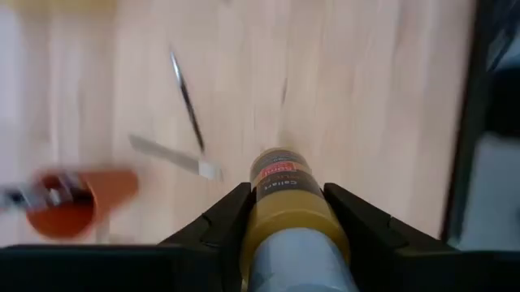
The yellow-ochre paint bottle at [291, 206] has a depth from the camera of 7.5 cm.
